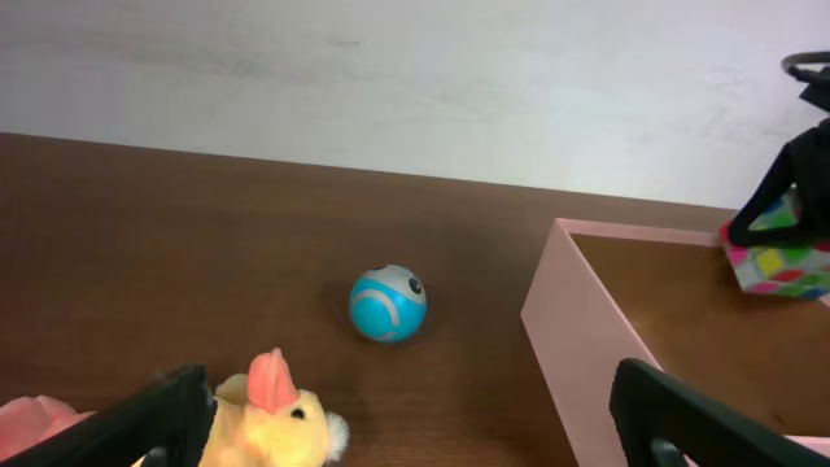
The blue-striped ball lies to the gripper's left.
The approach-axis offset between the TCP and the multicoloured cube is 7 in.
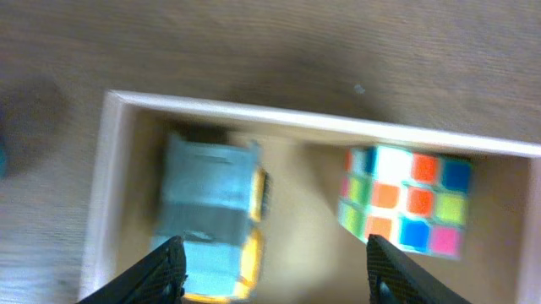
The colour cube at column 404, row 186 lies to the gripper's right.
